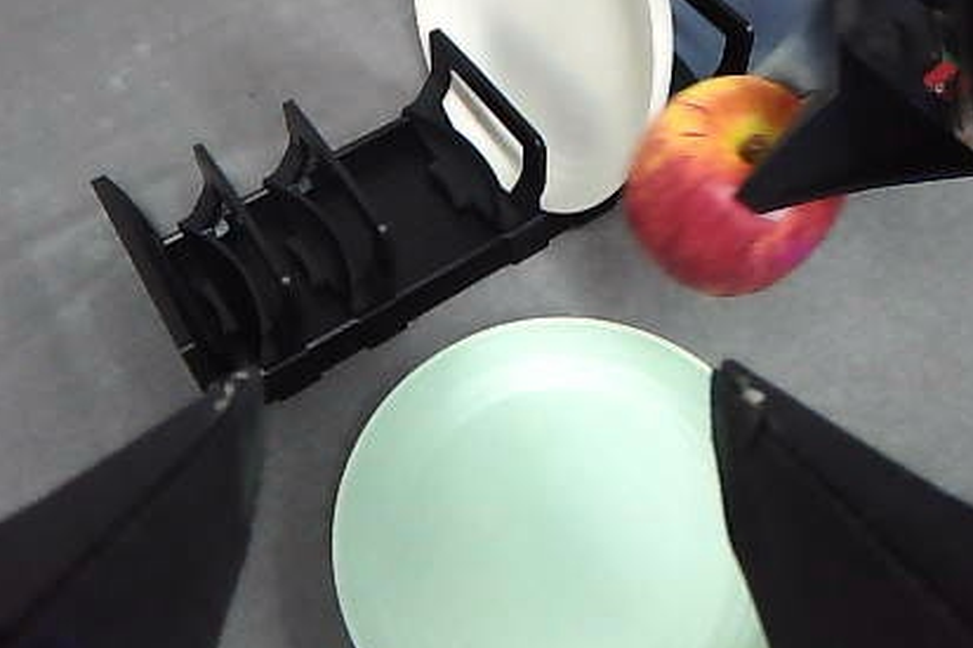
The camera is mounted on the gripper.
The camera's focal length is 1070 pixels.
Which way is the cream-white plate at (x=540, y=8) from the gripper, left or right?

right

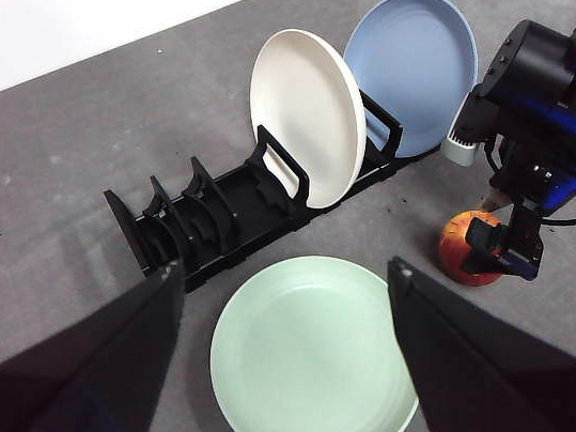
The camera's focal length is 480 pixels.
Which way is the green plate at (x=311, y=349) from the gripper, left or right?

right

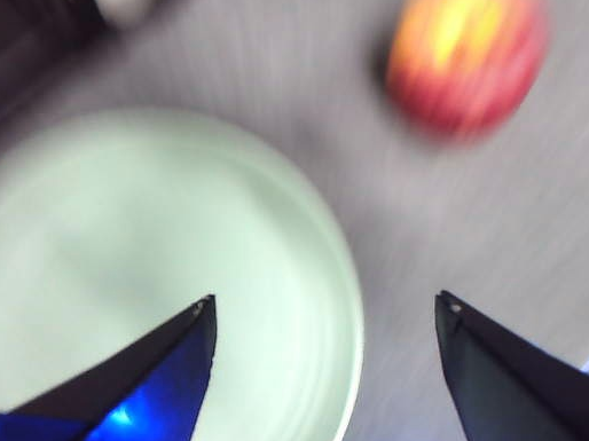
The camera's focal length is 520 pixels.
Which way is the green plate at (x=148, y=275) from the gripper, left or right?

left

